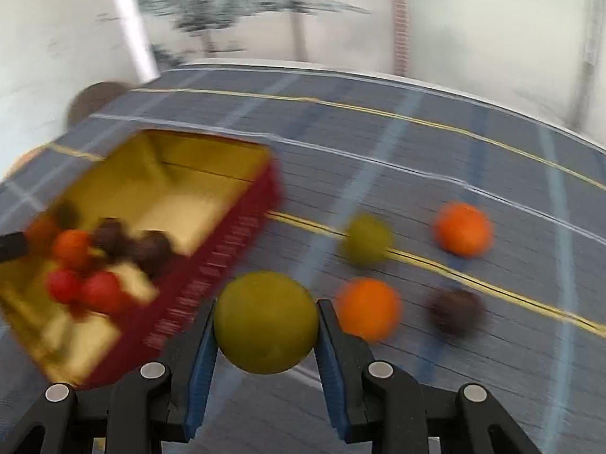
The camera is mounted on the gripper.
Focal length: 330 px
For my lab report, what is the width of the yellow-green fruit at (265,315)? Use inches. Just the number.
1.3
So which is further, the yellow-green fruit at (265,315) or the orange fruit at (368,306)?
orange fruit
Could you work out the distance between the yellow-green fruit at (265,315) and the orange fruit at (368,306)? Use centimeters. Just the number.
9.6
